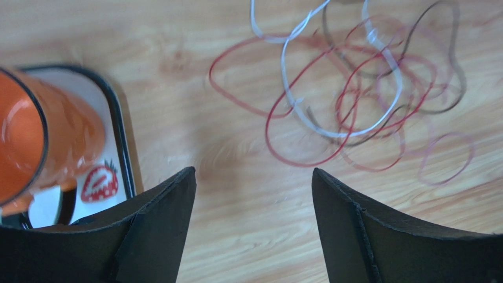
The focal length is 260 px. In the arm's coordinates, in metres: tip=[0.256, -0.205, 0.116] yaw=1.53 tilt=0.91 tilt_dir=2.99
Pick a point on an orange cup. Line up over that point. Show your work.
Orange cup: pixel (53, 131)
Where the gripper would land: (239, 166)
Gap right in the image ≈ -0.120 m
Gap up in the image ≈ 0.025 m
Image right, in the arm's axes = (cos(yaw), sin(yaw)) = (cos(1.53), sin(1.53)) = (0.041, 0.999)
Image up, in the arm's axes = (-sin(yaw), cos(yaw)) = (-0.999, 0.041)
Move = gap right × image right + gap up × image up = -0.120 × (0.041, 0.999) + 0.025 × (-0.999, 0.041) = (-0.030, -0.119) m
Target = tip + move = (0.256, -0.205) + (-0.030, -0.119) = (0.226, -0.324) m
Distance to move = √((-0.030)² + (-0.119)²) = 0.123 m
Lined up already (within 0.02 m)? 0.123 ≥ 0.02, so no
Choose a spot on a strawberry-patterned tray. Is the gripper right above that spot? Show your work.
Strawberry-patterned tray: pixel (105, 185)
Where the gripper would land: (239, 166)
Gap right in the image ≈ -0.123 m
Gap up in the image ≈ -0.018 m
Image right, in the arm's axes = (cos(yaw), sin(yaw)) = (cos(1.53), sin(1.53)) = (0.041, 0.999)
Image up, in the arm's axes = (-sin(yaw), cos(yaw)) = (-0.999, 0.041)
Move = gap right × image right + gap up × image up = -0.123 × (0.041, 0.999) + (-0.018) × (-0.999, 0.041) = (0.013, -0.124) m
Target = tip + move = (0.256, -0.205) + (0.013, -0.124) = (0.269, -0.329) m
Distance to move = √(0.013² + (-0.124)²) = 0.125 m
Lined up (within 0.02 m)? 0.125 ≥ 0.02, so no
